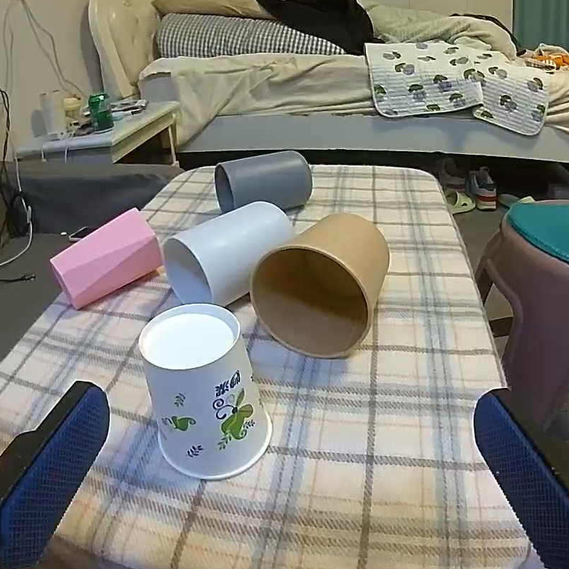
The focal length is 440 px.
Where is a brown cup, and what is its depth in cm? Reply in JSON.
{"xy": [321, 284], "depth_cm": 37.0}
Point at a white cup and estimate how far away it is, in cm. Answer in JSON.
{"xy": [223, 252], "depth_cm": 33.5}
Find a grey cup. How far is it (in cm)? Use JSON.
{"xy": [264, 181], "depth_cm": 48.5}
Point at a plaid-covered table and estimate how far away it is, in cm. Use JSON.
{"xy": [366, 466], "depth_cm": 22.9}
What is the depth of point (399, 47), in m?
1.478
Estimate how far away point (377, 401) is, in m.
0.271
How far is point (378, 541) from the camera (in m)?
0.188
